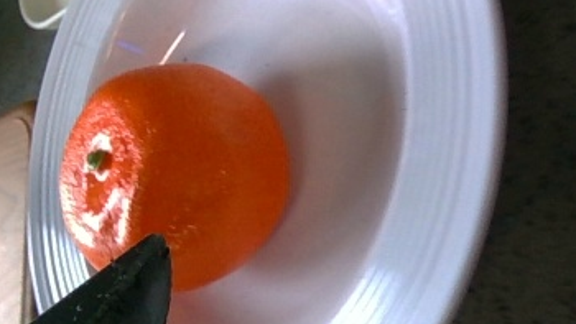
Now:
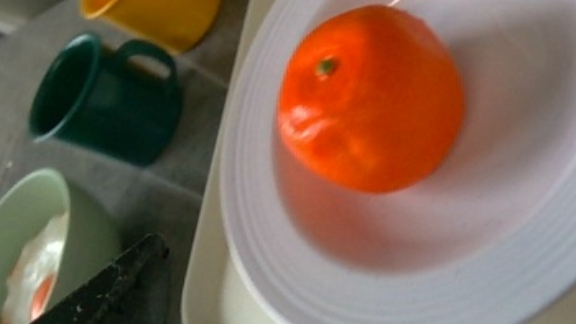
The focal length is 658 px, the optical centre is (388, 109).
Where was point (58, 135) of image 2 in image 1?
out of view
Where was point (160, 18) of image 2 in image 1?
out of view
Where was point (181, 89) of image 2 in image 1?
out of view
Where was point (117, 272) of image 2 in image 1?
on the gripper
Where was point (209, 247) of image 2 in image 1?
out of view
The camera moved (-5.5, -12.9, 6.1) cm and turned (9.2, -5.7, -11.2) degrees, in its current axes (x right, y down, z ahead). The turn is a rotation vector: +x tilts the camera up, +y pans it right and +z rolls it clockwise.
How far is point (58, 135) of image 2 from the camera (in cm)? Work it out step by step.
Match in image 1: out of view, so can't triangulate
Depth ≈ 39.0 cm
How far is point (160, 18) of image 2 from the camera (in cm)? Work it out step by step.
Match in image 1: out of view, so can't triangulate
Depth ≈ 43.7 cm
